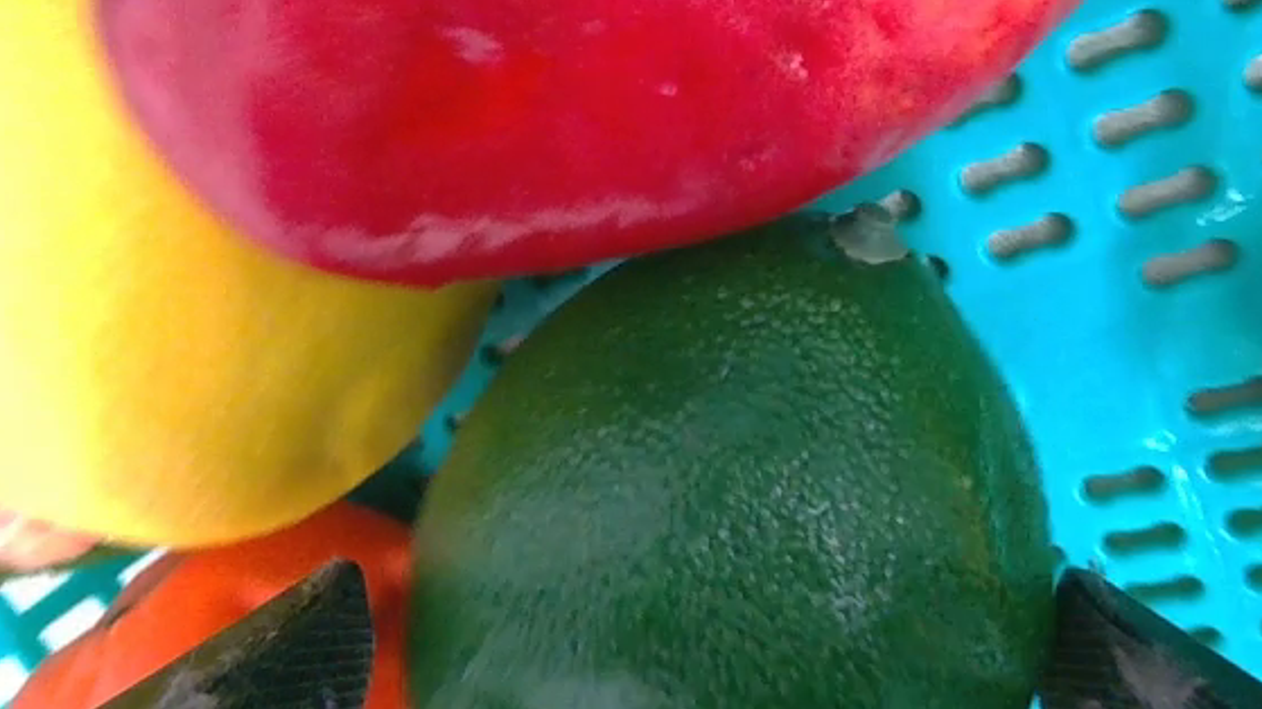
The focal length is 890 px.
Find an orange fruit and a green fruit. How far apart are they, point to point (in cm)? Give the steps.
Orange fruit: at (213, 604), depth: about 11.6 cm
Green fruit: at (730, 547), depth: about 7.0 cm
Gap in the image plane: about 7.0 cm
Depth gap = 11.6 - 7.0 = 4.6 cm
Total distance = sqrt(gap in the image plane^2 + depth gap^2) = sqrt(7.0^2 + 4.6^2) = 8.4 cm
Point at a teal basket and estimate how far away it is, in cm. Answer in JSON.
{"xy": [1249, 211], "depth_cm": 9.7}
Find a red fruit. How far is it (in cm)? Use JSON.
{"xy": [619, 5], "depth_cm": 5.1}
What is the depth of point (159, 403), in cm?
7.6
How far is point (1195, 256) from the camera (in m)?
0.101
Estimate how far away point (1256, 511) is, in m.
0.112
